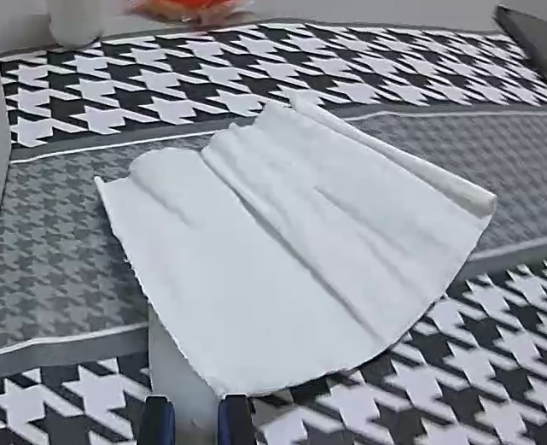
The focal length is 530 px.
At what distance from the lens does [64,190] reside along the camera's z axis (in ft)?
0.688

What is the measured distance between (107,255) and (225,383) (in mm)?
71

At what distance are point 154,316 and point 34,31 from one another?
274 mm

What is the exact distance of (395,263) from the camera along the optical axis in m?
0.197

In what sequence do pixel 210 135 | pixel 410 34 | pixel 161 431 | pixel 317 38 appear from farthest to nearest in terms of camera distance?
pixel 410 34
pixel 317 38
pixel 210 135
pixel 161 431

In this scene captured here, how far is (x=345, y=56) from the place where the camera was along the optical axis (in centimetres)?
33.7

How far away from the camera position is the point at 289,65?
319 mm

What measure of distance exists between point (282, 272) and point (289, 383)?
45mm

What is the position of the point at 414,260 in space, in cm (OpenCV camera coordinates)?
(5.5, 1.4, 20.0)

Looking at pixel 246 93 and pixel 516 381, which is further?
pixel 246 93

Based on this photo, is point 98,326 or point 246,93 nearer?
point 98,326

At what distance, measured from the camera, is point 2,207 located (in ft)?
0.648

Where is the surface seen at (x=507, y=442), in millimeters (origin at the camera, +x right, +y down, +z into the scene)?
(79, 69, 150)

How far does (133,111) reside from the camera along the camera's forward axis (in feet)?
0.856

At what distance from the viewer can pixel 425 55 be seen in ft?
1.192

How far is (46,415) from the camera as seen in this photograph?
0.446ft

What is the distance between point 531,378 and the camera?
0.558ft

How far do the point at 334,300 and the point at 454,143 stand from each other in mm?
144

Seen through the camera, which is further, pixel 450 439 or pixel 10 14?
pixel 10 14

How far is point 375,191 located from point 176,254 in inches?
3.61

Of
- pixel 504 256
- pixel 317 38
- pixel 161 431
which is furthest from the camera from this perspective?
pixel 317 38

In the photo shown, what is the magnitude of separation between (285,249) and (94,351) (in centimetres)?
7.8

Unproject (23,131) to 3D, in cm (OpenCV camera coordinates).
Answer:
(-12.3, -4.8, 23.9)
